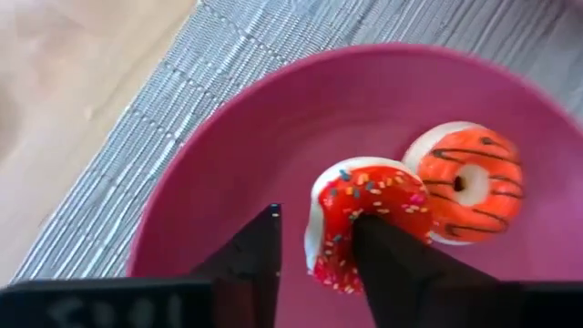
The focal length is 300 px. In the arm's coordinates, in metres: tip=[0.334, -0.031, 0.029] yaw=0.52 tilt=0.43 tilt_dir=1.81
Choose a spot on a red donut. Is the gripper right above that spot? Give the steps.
Red donut: at (387, 189)
Going straight down, the gripper lands at: (321, 217)
Gap right in the picture ≈ 0.016 m
Gap up in the picture ≈ 0.010 m
Picture right, in the arm's axes = (cos(yaw), sin(yaw)) = (cos(0.52), sin(0.52)) = (0.868, 0.497)
Picture up, in the arm's axes = (-sin(yaw), cos(yaw)) = (-0.497, 0.868)
Move = gap right * picture right + gap up * picture up = 0.016 * (0.868, 0.497) + 0.010 * (-0.497, 0.868) = (0.009, 0.017) m
New position = tip + move = (0.334, -0.031) + (0.009, 0.017) = (0.343, -0.014) m
Length of the move = sqrt(0.009^2 + 0.017^2) = 0.019 m
Lined up (within 0.02 m)? 0.019 < 0.02, so yes
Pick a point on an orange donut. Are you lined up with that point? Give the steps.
Orange donut: at (466, 182)
Going straight down, the gripper lands at: (321, 217)
Gap right in the picture ≈ 0.057 m
Gap up in the picture ≈ 0.012 m
Picture right, in the arm's axes = (cos(yaw), sin(yaw)) = (cos(0.52), sin(0.52)) = (0.868, 0.497)
Picture up, in the arm's axes = (-sin(yaw), cos(yaw)) = (-0.497, 0.868)
Move = gap right * picture right + gap up * picture up = 0.057 * (0.868, 0.497) + 0.012 * (-0.497, 0.868) = (0.044, 0.039) m
New position = tip + move = (0.334, -0.031) + (0.044, 0.039) = (0.378, 0.008) m
Length of the move = sqrt(0.044^2 + 0.039^2) = 0.059 m
Lined up (within 0.02 m)? 0.059 >= 0.02, so no
